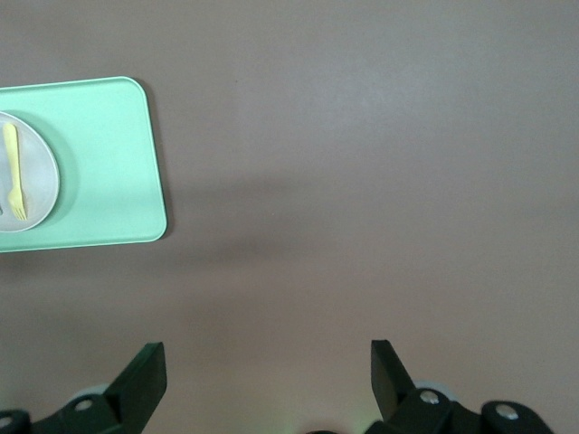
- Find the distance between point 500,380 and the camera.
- Maybe 641 millimeters.
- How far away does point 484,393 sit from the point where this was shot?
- Maybe 649 millimeters.
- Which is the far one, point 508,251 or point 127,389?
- Point 508,251, by depth.
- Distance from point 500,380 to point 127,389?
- My estimate is 729 millimeters.
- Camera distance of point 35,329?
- Depth: 653 millimeters.
